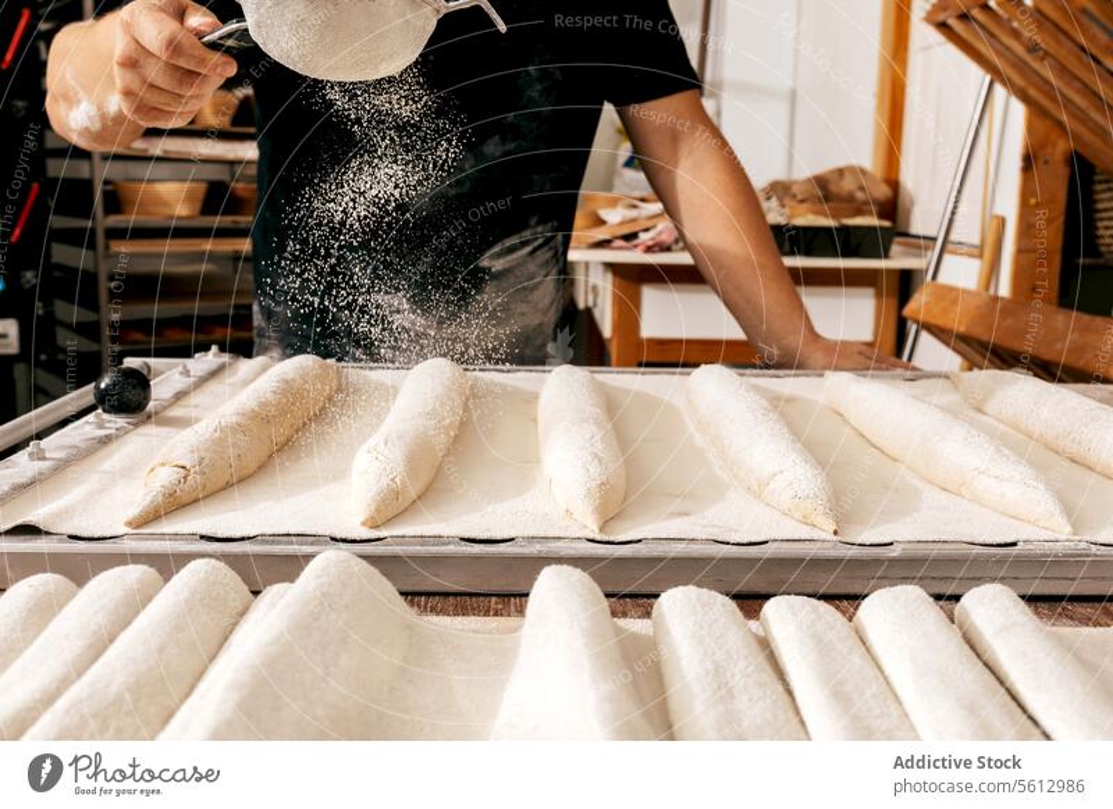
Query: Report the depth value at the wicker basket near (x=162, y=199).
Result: Approximately 3.43 metres
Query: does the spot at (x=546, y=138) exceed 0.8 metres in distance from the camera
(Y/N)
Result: Y
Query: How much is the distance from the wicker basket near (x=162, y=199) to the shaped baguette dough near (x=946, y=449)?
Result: Approximately 2.33 metres
